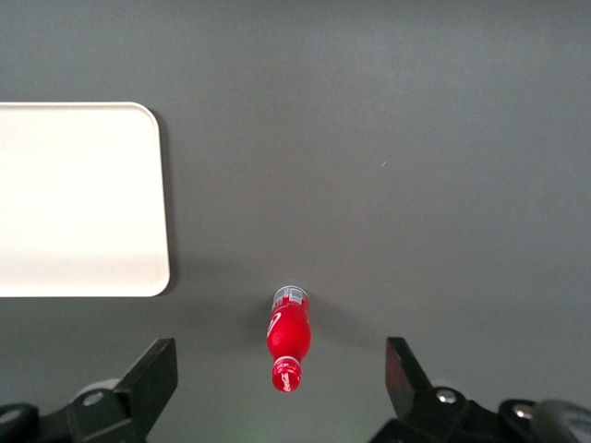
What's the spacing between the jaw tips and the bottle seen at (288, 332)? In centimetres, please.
25.4 centimetres
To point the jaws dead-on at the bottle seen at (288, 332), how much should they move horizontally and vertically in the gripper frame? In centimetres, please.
left by 0.4 centimetres; down by 10.2 centimetres
